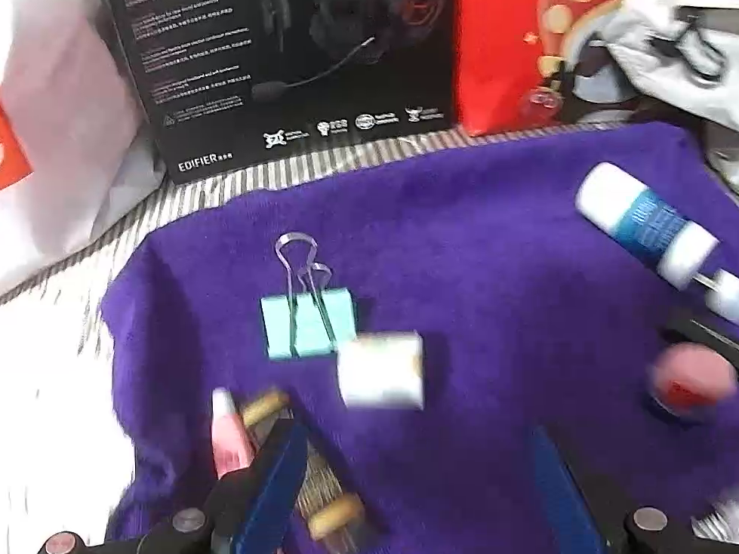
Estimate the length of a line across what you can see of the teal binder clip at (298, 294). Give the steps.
True span ≈ 3.7 cm
Opposite edges: (261, 300), (341, 288)
Span in pixels = √((341 - 261)² + (300 - 288)²) = 81 px
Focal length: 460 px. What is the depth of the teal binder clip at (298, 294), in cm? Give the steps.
Depth = focal length · true span / span in pixels = 460 · 3.7 / 81 = 21.0 cm
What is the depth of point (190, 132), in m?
0.27
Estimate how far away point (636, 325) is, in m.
0.22
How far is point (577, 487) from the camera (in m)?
0.09
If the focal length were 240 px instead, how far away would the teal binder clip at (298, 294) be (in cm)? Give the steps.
Depth = focal length · true span / span in pixels = 240 · 3.7 / 81 = 11.0 cm
